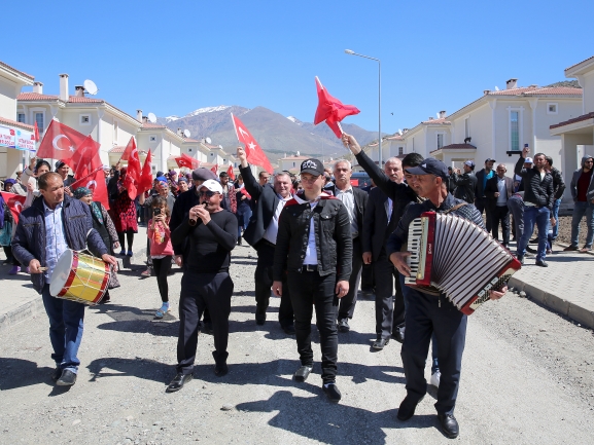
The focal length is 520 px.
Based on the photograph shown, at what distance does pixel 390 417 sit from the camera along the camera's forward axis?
4082mm

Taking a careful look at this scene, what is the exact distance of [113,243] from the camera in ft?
23.0

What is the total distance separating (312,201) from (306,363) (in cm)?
153

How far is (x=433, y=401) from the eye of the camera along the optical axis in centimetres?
444

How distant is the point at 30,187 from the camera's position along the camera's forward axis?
9103mm

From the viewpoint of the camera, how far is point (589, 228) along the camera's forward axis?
11.6m

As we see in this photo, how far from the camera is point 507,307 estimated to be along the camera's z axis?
7.80 meters

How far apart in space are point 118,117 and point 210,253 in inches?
1660

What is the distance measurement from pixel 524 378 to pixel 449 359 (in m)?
1.51

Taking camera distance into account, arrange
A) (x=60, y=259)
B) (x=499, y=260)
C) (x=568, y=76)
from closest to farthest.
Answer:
(x=499, y=260)
(x=60, y=259)
(x=568, y=76)

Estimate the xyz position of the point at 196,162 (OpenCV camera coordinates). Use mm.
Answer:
(-5301, -3136, 27268)

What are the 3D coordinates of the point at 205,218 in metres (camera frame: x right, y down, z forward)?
(-0.83, -0.04, 4.71)

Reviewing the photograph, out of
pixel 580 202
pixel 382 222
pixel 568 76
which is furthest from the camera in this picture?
pixel 568 76

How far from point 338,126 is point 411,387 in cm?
323

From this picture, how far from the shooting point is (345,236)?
478 centimetres

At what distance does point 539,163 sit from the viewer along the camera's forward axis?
9.97 m

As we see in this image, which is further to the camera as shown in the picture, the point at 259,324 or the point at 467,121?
the point at 467,121

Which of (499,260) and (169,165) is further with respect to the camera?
(169,165)

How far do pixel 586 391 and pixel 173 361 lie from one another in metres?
3.93

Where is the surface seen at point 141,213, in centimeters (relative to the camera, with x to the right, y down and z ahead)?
(-695, -41, 2316)

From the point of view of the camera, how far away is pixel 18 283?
8813 millimetres

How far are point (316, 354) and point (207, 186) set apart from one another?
2.20m

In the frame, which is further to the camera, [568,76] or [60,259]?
[568,76]
